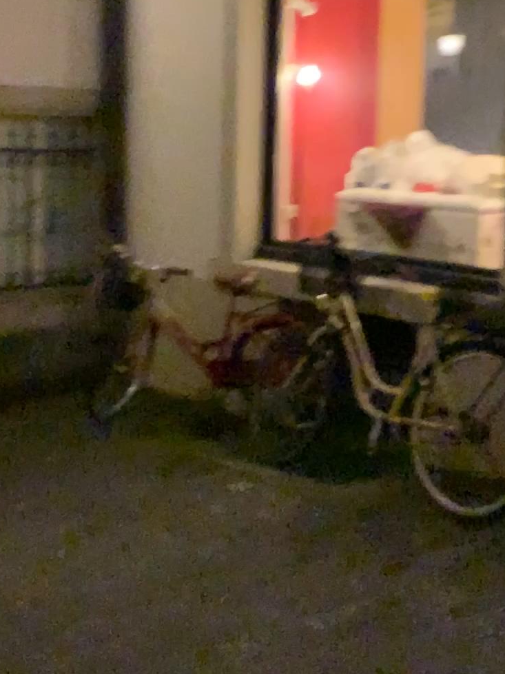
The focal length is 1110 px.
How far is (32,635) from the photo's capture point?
3.68m

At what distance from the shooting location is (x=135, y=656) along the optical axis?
3494mm

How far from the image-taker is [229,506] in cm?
491

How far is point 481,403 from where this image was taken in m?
4.76

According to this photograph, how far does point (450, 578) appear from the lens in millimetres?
4003

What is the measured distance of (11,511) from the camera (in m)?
5.04

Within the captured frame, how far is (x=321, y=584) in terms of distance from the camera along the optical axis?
401 cm

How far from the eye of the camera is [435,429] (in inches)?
193

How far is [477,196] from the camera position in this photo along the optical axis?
16.3 feet
